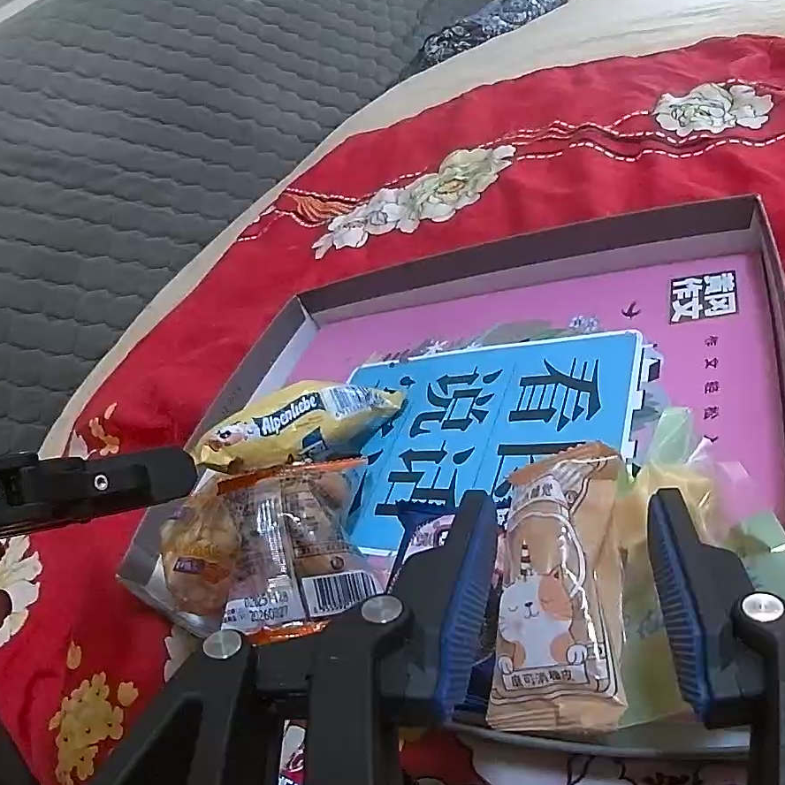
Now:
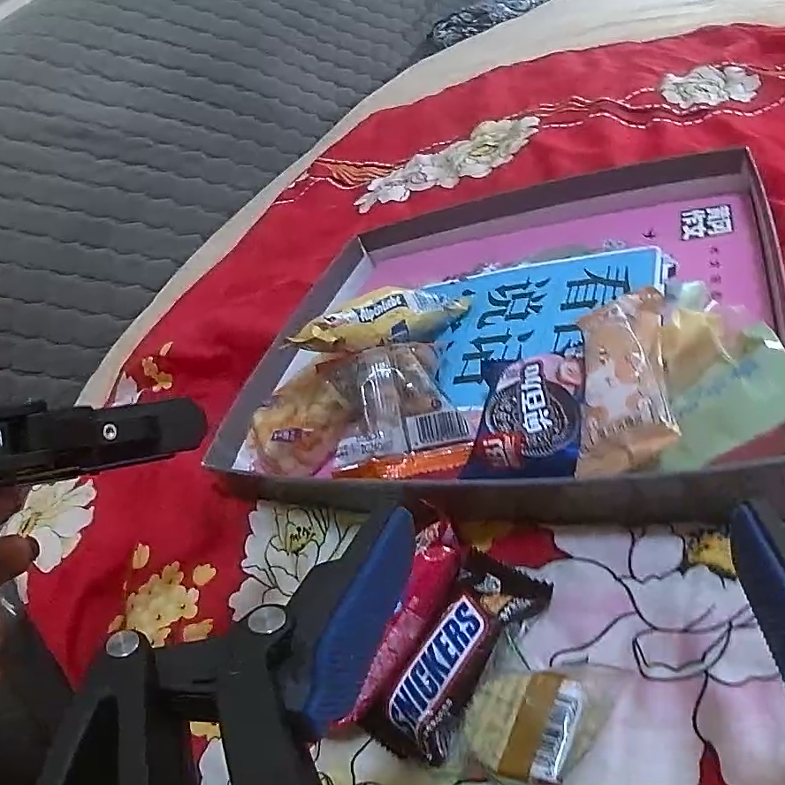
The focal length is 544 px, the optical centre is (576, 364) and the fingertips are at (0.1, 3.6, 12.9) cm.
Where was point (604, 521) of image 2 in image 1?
[534, 752]
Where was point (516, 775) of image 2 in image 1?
out of view
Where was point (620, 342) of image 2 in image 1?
[550, 545]
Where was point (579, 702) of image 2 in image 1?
out of view
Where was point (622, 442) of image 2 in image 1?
[547, 696]
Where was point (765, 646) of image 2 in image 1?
out of view
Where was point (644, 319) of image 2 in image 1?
[596, 493]
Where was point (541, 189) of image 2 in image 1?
[505, 245]
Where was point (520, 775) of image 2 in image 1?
out of view
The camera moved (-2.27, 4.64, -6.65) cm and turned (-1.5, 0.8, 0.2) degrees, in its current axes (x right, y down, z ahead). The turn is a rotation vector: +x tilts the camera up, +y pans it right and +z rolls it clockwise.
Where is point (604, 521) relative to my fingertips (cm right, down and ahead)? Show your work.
In image 1: (534, 752)
Lens distortion: too large to triangulate
Estimated depth ≈ 19.0 cm
Right of the camera = (x - centre x) · depth / focal length = (604 - 576) · 19.0 / 544 = 1.0 cm
Down from the camera = (y - centre y) · depth / focal length = (521 - 364) · 19.0 / 544 = 5.5 cm
From the fingertips = (right, down, depth) - fingertips = (1.0, 5.5, 19.0) - (0.1, 3.6, 12.9) = (0.9, 1.9, 6.1) cm
Would the fingertips close on that exact spot? no
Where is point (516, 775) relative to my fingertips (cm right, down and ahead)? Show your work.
In image 1: out of view, so can't triangulate
Estimated depth ≈ 12.1 cm
Right of the camera ≈ -1.7 cm
Down from the camera ≈ 11.6 cm
From the fingertips = (right, down, depth) - fingertips = (-1.7, 11.6, 12.1) - (0.1, 3.6, 12.9) = (-1.8, 8.0, -0.8) cm
Would the fingertips close on that exact spot? no
